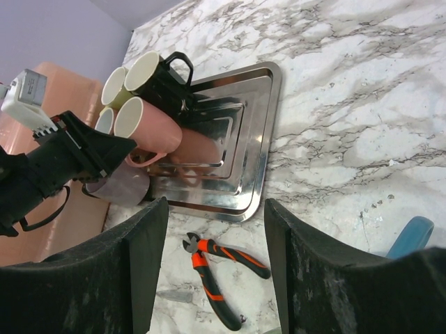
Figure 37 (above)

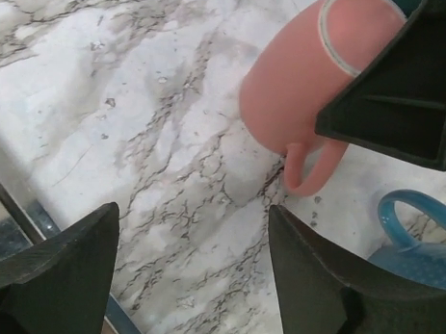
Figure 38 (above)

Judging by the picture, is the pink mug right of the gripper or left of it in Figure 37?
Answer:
left
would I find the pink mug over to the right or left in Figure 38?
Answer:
right
